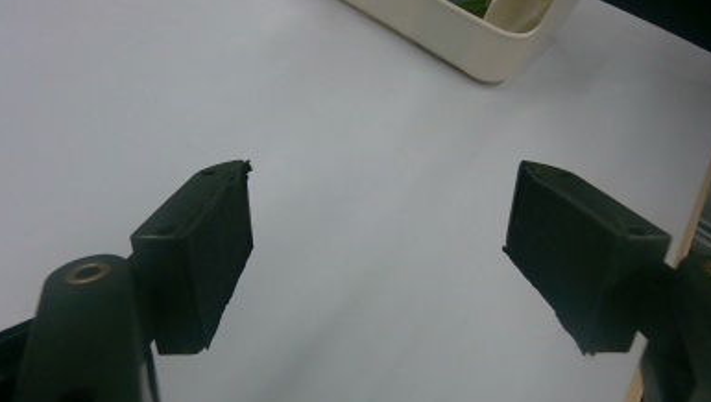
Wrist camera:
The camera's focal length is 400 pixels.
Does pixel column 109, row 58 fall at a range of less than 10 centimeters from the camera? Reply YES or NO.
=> NO.
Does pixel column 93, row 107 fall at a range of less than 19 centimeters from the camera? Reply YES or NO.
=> NO.
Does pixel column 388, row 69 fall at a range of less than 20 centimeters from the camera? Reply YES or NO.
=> NO.
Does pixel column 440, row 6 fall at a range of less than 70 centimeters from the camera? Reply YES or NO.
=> YES.
